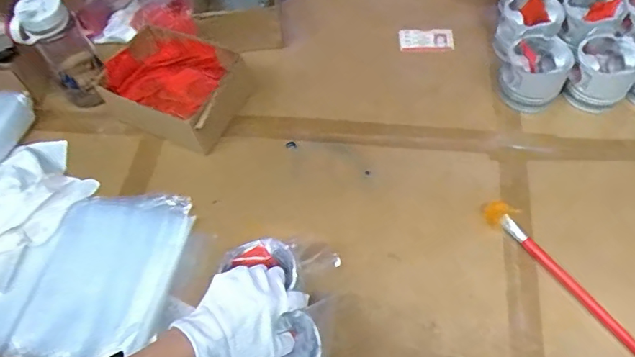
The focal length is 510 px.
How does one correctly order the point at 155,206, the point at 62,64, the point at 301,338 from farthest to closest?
1. the point at 62,64
2. the point at 155,206
3. the point at 301,338

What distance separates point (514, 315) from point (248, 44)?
0.614 m

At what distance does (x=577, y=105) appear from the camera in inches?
31.87

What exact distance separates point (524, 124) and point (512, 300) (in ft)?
0.992

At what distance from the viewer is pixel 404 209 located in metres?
0.731

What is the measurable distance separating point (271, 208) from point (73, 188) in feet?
0.994

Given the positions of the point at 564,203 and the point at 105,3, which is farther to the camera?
the point at 105,3

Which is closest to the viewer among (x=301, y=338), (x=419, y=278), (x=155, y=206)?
(x=301, y=338)

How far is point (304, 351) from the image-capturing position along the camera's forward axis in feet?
1.898

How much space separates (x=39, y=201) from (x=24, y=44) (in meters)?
0.233

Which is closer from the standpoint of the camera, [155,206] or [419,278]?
[419,278]

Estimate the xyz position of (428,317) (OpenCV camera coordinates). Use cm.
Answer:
(14.0, 17.6, 65.2)

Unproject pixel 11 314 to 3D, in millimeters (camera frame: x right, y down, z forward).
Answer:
(-409, 181, 686)

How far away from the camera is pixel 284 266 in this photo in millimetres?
637

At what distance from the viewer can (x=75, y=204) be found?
75.1cm

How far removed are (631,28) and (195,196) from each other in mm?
729

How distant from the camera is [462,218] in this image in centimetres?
71.8

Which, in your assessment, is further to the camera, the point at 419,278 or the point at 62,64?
the point at 62,64

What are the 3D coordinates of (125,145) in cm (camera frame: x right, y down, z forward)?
(-31.2, -5.4, 83.6)

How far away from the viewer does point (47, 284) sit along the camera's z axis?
696mm

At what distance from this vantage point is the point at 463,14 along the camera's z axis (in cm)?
91.7

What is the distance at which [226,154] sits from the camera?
804 mm

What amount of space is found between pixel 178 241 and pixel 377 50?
1.544ft
